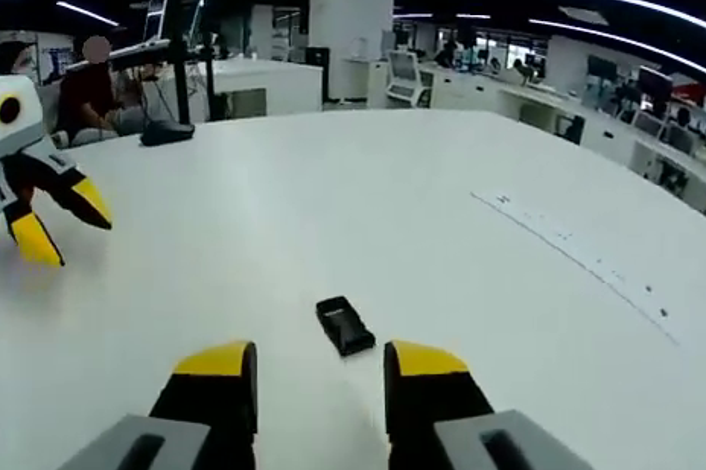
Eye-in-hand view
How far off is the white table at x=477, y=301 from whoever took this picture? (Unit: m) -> 0.189
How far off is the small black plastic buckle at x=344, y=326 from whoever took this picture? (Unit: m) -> 0.165
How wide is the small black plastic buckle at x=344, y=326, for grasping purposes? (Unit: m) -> 0.020
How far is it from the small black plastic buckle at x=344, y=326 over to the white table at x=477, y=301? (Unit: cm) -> 9.3
